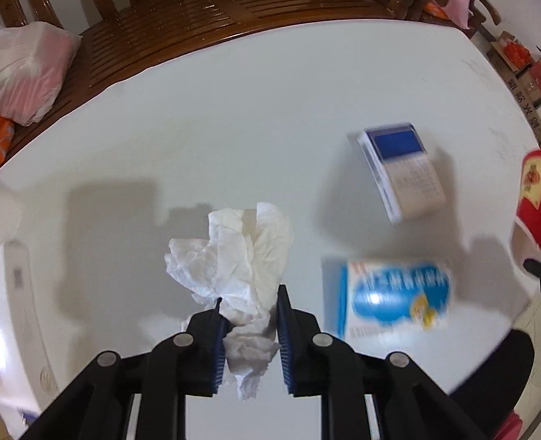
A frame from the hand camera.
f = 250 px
- What's the distance from my viewpoint to pixel column 440, row 190?
- around 19.6 centimetres
- What's the distance from my viewpoint to pixel column 208, row 267?
- around 10.0 centimetres
- What's the distance from my viewpoint to pixel column 253, row 159?
- around 21.3 centimetres
- What's the distance from my viewpoint to pixel column 248, row 330?
- around 8.5 centimetres
- What's the distance from my viewpoint to pixel column 173, row 95?
- around 22.4 centimetres
